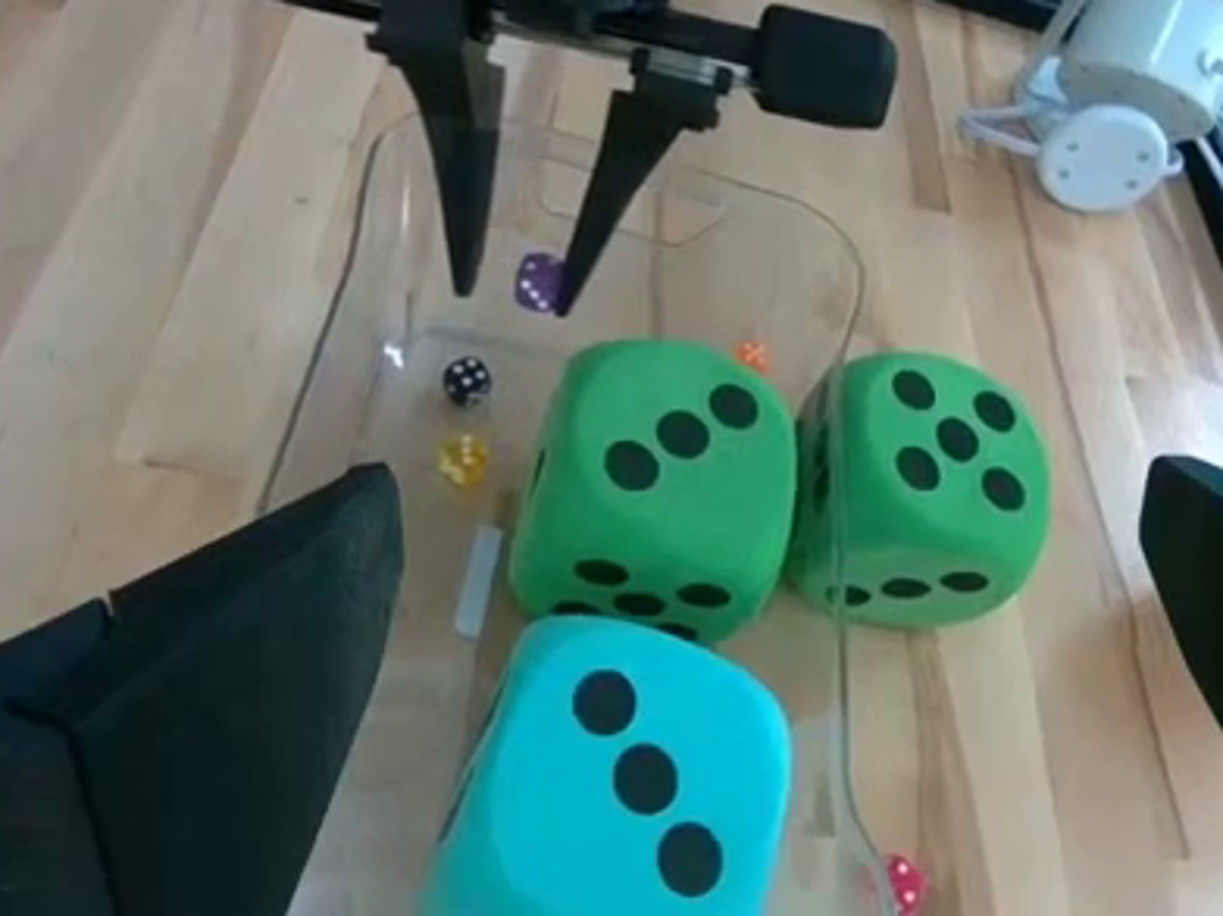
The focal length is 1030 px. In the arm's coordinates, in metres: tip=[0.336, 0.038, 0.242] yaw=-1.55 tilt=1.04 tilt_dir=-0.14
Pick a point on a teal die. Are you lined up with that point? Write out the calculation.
Teal die: pixel (617, 820)
Going straight down, the gripper lands at: (560, 863)
Error right in the picture: about 0.013 m
Error up in the picture: about 0.011 m
Picture right, in the arm's axes = (cos(yaw), sin(yaw)) = (cos(-1.55), sin(-1.55)) = (0.021, -1.000)
Picture up, in the arm's axes = (-sin(yaw), cos(yaw)) = (1.000, 0.021)
Move = error right * picture right + error up * picture up = 0.013 * (0.021, -1.000) + 0.011 * (1.000, 0.021) = (0.011, -0.013) m
Goal = tip + move = (0.336, 0.038) + (0.011, -0.013) = (0.347, 0.025) m
Length of the move = sqrt(0.011^2 + (-0.013)^2) = 0.017 m
Lined up (within 0.02 m)? 0.017 < 0.02, so yes
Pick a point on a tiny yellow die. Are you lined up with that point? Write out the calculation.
Tiny yellow die: pixel (464, 451)
Going straight down, the gripper lands at: (560, 863)
Error right in the picture: about -0.038 m
Error up in the picture: about 0.154 m
Picture right, in the arm's axes = (cos(yaw), sin(yaw)) = (cos(-1.55), sin(-1.55)) = (0.021, -1.000)
Picture up, in the arm's axes = (-sin(yaw), cos(yaw)) = (1.000, 0.021)
Move = error right * picture right + error up * picture up = -0.038 * (0.021, -1.000) + 0.154 * (1.000, 0.021) = (0.153, 0.041) m
Goal = tip + move = (0.336, 0.038) + (0.153, 0.041) = (0.489, 0.079) m
Length of the move = sqrt(0.153^2 + 0.041^2) = 0.158 m
Lined up (within 0.02 m)? 0.158 >= 0.02, so no
